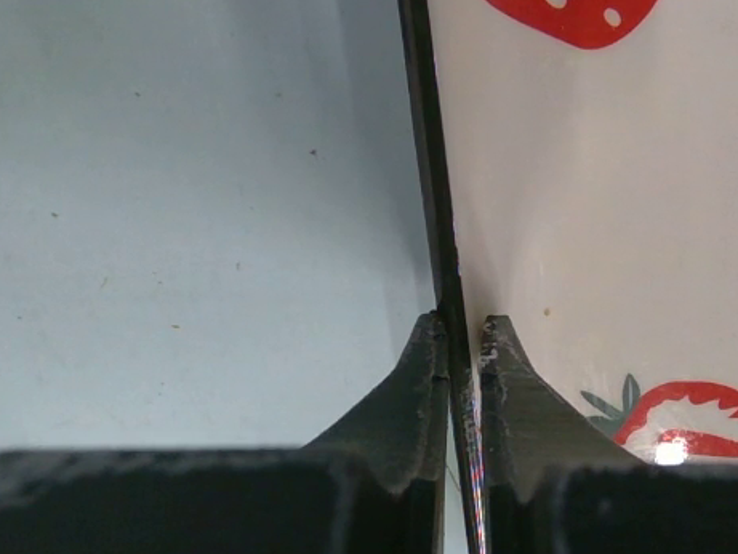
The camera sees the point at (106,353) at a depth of 0.18 m.
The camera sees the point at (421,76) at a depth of 0.13 m.
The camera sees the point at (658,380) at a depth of 0.16 m.
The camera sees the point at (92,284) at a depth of 0.17 m.
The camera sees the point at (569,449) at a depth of 0.08 m.
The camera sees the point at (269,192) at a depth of 0.15 m.
